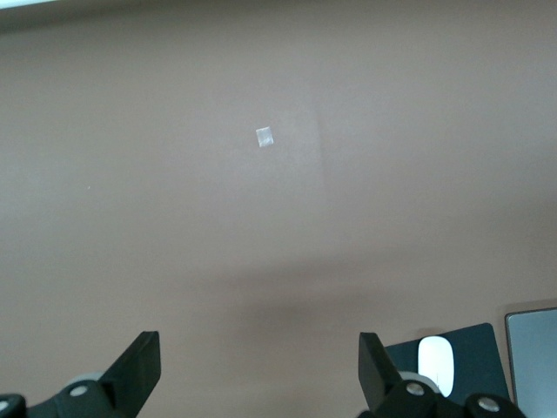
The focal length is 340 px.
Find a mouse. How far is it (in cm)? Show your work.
Location: (436, 364)
Edges: (418, 366), (453, 366)
Apparent size = 453 − 418 = 35 px
True size ≈ 6.0 cm
Distance = focal length × true size / apparent size = 340 × 6.0 / 35 = 58.3 cm
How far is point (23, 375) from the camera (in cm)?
62.8
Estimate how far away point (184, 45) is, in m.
0.57
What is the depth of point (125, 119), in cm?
58.3
